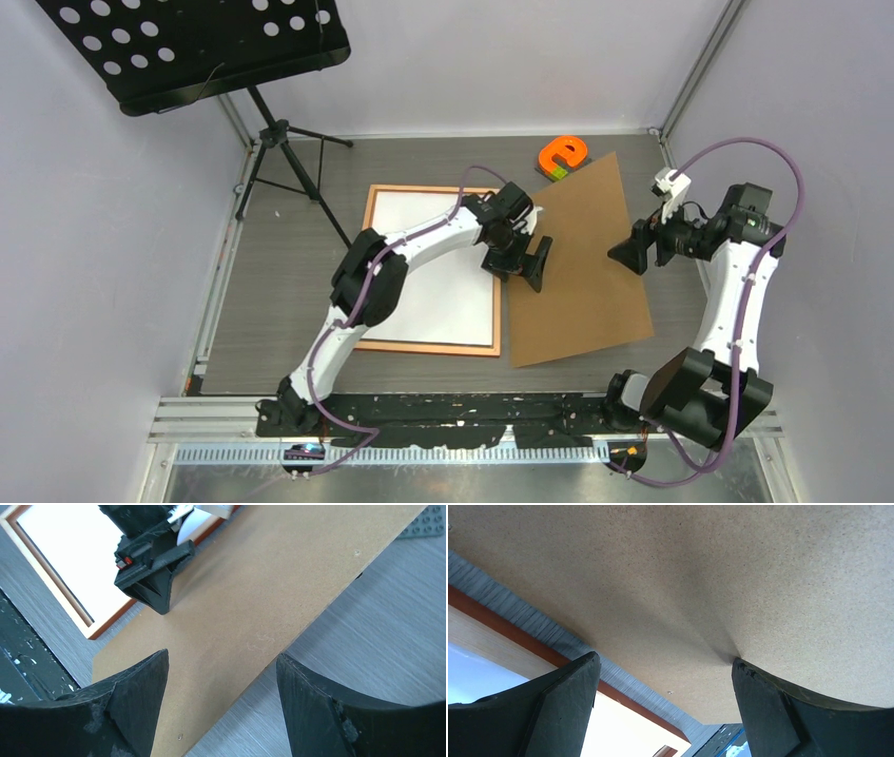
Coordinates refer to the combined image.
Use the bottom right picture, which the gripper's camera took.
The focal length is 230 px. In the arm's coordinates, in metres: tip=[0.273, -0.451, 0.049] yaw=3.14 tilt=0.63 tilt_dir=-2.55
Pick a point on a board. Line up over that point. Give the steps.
Board: pixel (711, 568)
Where the gripper would land: (663, 656)
Offset right in the picture: about 0.009 m
Offset up in the picture: about 0.065 m
Picture right, in the arm's axes = (cos(yaw), sin(yaw)) = (cos(3.14), sin(3.14)) = (-1.000, 0.002)
Picture up, in the arm's axes = (-sin(yaw), cos(yaw)) = (-0.002, -1.000)
Move = offset right * picture right + offset up * picture up = 0.009 * (-1.000, 0.002) + 0.065 * (-0.002, -1.000) = (-0.009, -0.065) m
Target = tip + move = (0.273, -0.451) + (-0.009, -0.065) = (0.264, -0.516) m
Distance to move = sqrt((-0.009)^2 + (-0.065)^2) = 0.066 m
Lined up before the move (within 0.02 m)? 0.066 >= 0.02, so no
